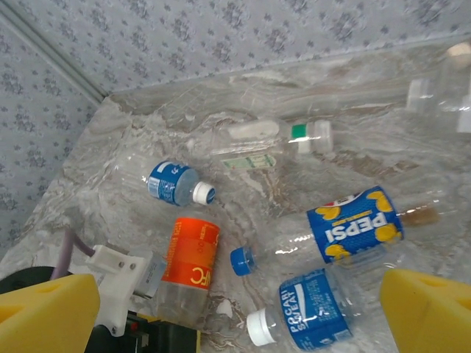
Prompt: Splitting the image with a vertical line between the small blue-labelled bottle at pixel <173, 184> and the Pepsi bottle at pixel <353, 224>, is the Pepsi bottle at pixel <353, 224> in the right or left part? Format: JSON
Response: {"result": "right"}

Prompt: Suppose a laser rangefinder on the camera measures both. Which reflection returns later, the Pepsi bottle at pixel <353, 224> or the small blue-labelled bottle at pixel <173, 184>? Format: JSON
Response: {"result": "the small blue-labelled bottle"}

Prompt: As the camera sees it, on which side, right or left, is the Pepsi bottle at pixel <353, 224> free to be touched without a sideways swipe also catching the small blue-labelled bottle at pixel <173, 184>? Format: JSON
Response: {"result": "right"}

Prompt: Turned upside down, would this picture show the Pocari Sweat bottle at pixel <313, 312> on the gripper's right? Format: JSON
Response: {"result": "no"}

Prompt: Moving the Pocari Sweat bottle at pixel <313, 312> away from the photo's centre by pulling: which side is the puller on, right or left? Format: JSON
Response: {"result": "right"}

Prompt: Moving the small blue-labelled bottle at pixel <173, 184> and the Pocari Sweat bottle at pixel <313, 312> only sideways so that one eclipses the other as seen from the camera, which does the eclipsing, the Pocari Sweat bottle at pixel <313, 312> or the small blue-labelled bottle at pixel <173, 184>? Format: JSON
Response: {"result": "the Pocari Sweat bottle"}

